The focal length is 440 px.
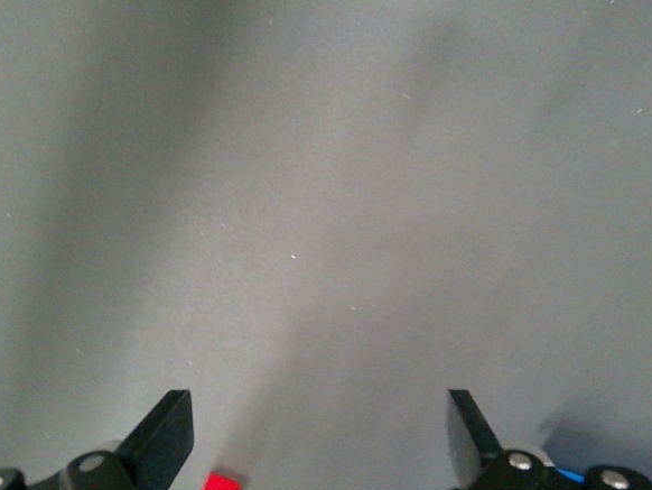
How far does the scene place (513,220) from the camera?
1.147 ft

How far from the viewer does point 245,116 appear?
1.113 feet

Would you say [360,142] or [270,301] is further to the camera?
[270,301]

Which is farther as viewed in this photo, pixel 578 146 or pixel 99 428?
pixel 99 428

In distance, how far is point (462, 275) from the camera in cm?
36.6

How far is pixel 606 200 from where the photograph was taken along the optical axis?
0.341 m

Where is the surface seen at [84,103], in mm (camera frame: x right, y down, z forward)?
(-189, -110, 344)

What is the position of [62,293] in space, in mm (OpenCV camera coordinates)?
(-237, 44, 394)

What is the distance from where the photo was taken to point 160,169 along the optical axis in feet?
1.167

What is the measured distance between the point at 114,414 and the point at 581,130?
0.491 m

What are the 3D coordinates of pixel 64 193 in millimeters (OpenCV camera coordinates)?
(-218, -43, 366)

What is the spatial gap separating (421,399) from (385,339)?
0.073 metres

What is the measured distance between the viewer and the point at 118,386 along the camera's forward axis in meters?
0.419

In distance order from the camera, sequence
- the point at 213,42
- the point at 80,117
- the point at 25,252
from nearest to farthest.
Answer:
the point at 213,42 < the point at 80,117 < the point at 25,252

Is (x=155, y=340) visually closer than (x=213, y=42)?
No

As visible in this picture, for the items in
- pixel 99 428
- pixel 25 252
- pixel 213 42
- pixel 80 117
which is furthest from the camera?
pixel 99 428

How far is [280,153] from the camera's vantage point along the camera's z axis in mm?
346

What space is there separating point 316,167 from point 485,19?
16.3cm

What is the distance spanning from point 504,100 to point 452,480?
0.364 meters

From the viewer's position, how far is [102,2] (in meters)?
0.323

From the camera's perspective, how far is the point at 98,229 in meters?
0.374

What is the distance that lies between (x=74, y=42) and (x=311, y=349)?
31.1cm

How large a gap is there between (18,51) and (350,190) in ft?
0.896
